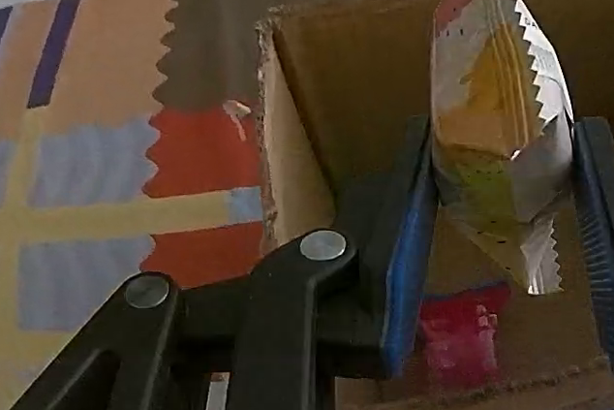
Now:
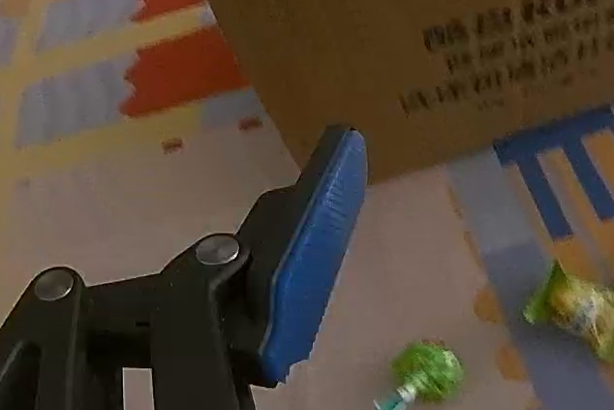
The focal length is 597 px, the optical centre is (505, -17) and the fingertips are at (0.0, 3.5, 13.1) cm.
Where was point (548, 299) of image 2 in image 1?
out of view
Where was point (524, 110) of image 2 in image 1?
[607, 384]
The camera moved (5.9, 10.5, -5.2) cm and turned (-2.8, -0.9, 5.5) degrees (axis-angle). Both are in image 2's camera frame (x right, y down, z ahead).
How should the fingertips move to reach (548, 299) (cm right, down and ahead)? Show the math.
Same point in image 1: out of view, so can't triangulate
Estimated depth ≈ 20.7 cm
Right of the camera ≈ 1.7 cm
Down from the camera ≈ 12.2 cm
Offset = (right, down, depth) - fingertips = (1.7, 12.2, 20.7) - (0.0, 3.5, 13.1) = (1.7, 8.7, 7.6) cm
Between the fingers? no
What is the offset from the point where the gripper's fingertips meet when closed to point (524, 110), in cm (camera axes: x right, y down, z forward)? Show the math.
Same point in image 1: (607, 384)
Lens distortion: too large to triangulate
Estimated depth ≈ 26.6 cm
Right of the camera ≈ 0.9 cm
Down from the camera ≈ 5.8 cm
Offset = (right, down, depth) - fingertips = (0.9, 5.8, 26.6) - (0.0, 3.5, 13.1) = (0.9, 2.3, 13.5) cm
Between the fingers? no
